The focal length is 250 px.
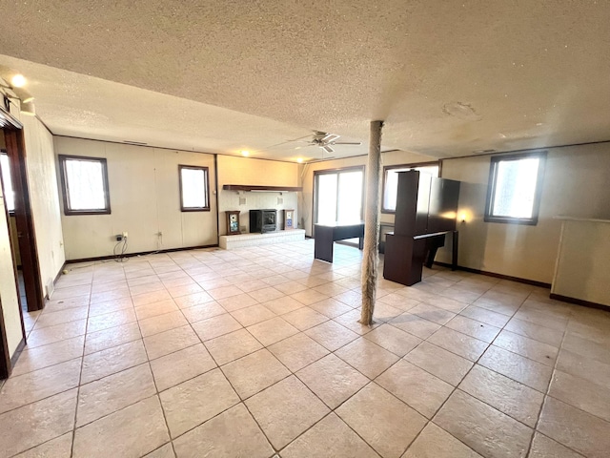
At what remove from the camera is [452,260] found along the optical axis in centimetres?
506

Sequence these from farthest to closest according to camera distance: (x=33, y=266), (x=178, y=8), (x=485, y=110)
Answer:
(x=33, y=266), (x=485, y=110), (x=178, y=8)

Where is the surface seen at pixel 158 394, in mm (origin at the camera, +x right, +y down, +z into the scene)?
(-1055, 1193, 1777)

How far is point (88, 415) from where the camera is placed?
1.60 meters

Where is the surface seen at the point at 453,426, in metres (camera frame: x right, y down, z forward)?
(0.94, 1.25, 1.57)

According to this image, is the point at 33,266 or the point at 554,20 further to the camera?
the point at 33,266

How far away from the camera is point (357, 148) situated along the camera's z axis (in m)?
5.62

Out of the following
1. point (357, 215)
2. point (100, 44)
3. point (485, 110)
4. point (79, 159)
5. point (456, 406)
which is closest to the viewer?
point (100, 44)

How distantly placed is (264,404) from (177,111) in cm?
337

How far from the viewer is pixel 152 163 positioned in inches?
223

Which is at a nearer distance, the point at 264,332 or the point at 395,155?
the point at 264,332

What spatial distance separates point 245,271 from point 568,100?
462cm

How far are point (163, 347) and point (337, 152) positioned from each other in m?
5.30

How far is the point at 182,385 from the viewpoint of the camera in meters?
1.86

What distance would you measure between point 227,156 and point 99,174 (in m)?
2.83

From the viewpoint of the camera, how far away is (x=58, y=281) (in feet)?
12.8

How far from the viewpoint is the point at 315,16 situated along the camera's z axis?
3.74 feet

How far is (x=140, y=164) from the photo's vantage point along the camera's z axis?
5.51 m

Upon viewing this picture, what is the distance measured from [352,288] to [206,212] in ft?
15.0

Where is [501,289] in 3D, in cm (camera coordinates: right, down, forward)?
(316, 97, 396)

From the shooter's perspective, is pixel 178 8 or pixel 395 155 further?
pixel 395 155

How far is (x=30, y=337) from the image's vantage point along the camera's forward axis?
2.43 metres

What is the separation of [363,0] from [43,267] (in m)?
4.56
